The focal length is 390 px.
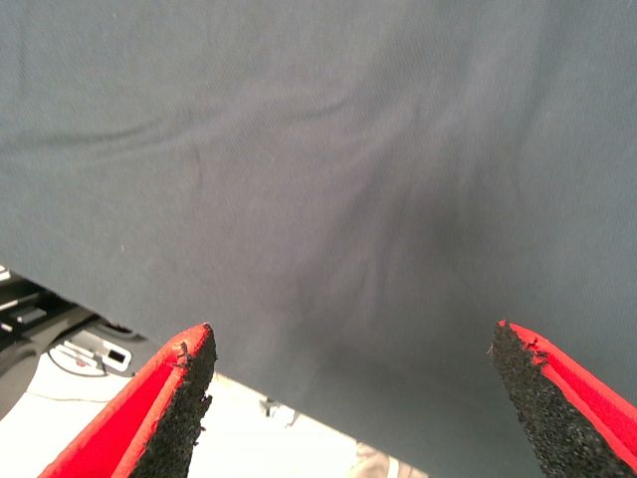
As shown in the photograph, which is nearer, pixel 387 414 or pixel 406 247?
pixel 406 247

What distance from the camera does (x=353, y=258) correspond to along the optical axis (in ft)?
0.53

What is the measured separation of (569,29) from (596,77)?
0.76 inches

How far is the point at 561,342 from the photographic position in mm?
166

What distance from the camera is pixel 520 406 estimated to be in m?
0.09

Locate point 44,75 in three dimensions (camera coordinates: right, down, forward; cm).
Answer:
(-10.7, -6.6, 14.6)

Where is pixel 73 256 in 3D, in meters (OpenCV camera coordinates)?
(-0.111, 0.005, 0.170)

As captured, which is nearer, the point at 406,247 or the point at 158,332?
the point at 406,247

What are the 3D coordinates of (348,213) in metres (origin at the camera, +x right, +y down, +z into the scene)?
(0.011, -0.013, 0.155)

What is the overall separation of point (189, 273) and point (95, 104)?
0.252 ft

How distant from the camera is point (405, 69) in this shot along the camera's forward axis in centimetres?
13.6

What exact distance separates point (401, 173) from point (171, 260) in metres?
0.10

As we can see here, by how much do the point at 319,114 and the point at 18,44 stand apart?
0.382ft

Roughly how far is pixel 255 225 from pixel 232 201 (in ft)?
0.04

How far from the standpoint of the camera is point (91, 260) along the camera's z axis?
0.17 meters

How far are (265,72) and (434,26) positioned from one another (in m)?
0.06

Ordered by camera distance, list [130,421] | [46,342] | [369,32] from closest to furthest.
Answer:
[130,421], [369,32], [46,342]

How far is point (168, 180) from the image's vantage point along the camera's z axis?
0.512 feet

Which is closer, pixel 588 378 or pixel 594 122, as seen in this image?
pixel 588 378

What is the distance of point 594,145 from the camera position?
14.0 centimetres

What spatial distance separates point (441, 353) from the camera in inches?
6.80

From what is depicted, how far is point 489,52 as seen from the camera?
0.13 meters

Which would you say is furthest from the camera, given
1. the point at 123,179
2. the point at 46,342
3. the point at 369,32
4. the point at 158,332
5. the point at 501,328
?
the point at 46,342
